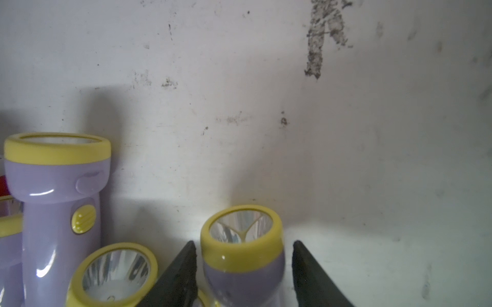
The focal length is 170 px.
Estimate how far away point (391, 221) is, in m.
0.108
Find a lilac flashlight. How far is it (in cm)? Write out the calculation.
Position in the image: (244, 277)
Opposite edges: (202, 259), (284, 253)
Apparent span = sqrt((284 - 202)**2 + (259 - 253)**2) = 82 px
True span ~ 4.1 cm
Depth = focal length * true span / apparent span = 170 * 4.1 / 82 = 8.5 cm
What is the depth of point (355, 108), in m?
0.107
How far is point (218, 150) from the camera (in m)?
0.120
